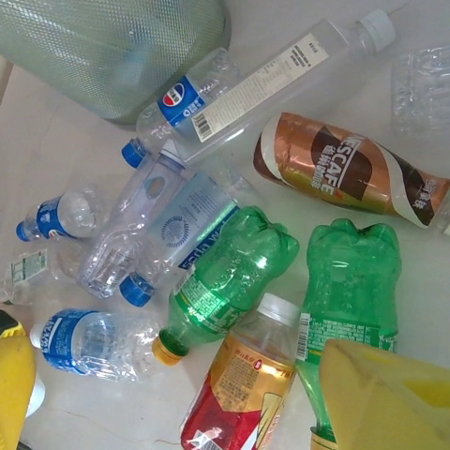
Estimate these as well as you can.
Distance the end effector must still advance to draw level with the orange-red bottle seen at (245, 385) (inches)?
4.3 inches.
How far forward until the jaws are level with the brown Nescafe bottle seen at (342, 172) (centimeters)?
18.4 centimeters.
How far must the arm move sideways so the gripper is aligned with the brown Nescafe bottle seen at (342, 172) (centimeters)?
Right by 11.9 centimeters.
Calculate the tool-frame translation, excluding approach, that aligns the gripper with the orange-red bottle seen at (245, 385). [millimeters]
Right by 48 millimeters, down by 142 millimeters.
